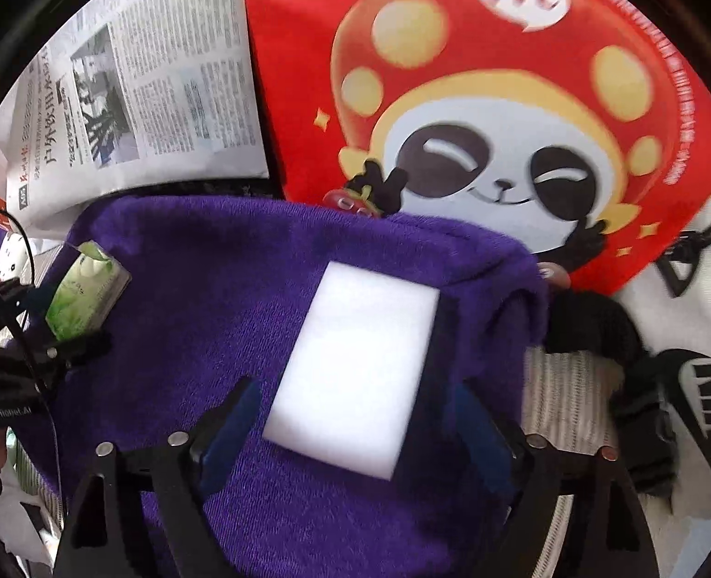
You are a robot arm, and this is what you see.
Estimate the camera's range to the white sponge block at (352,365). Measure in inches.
4.0
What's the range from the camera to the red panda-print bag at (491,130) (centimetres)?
8.7
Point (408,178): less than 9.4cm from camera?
no
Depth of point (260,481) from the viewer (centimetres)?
10.5
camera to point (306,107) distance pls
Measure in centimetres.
10.4
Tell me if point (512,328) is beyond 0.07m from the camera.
yes
